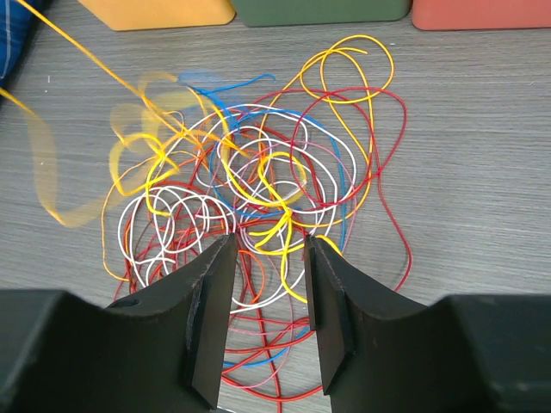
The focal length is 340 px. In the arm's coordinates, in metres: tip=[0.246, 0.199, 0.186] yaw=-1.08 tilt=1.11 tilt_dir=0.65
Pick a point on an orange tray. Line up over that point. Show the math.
Orange tray: pixel (431, 15)
Spot straight below the gripper: (330, 263)
Gap right in the image: about 0.101 m
Gap up in the image: about 0.216 m
Image right, in the arm's axes = (cos(yaw), sin(yaw)) = (cos(-1.08), sin(-1.08)) = (0.471, -0.882)
Image up, in the arm's axes = (-sin(yaw), cos(yaw)) = (0.882, 0.471)
Move = gap right * image right + gap up * image up = 0.101 * (0.471, -0.882) + 0.216 * (0.882, 0.471) = (0.238, 0.013) m
Goal = tip + move = (0.246, 0.199) + (0.238, 0.013) = (0.484, 0.212) m
Length of the move = sqrt(0.238^2 + 0.013^2) = 0.238 m
Lined up to begin with (within 0.02 m)? 0.238 >= 0.02, so no
